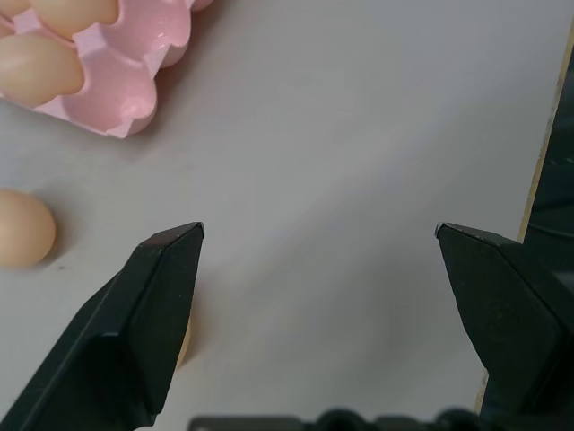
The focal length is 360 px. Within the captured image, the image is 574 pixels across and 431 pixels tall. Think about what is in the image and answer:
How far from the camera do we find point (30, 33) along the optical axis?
0.566 feet

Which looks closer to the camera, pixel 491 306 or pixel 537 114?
pixel 491 306

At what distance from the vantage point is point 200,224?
0.102 meters

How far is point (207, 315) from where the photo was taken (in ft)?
0.526

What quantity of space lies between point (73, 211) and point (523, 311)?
0.195 m

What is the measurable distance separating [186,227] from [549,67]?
200 millimetres

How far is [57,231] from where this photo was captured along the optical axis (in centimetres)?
18.0

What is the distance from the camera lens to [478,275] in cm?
8.4

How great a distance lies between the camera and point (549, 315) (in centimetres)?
6.1

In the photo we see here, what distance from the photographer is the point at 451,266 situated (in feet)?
0.317

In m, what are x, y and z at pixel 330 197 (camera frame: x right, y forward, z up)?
(0.021, 0.169, 0.010)

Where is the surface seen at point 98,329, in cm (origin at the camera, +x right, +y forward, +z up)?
(-3.2, 5.9, -1.9)

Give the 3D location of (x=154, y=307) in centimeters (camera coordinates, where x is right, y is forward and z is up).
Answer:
(-2.5, 6.7, -1.7)

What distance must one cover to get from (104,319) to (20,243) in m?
0.138

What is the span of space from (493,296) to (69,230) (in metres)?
0.187

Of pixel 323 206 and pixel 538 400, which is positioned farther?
pixel 323 206

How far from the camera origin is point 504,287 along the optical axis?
2.89 inches

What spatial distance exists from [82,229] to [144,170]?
0.141 feet

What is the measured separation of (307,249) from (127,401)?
107 mm

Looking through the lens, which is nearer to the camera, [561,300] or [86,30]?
[561,300]

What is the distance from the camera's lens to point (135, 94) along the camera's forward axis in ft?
0.592
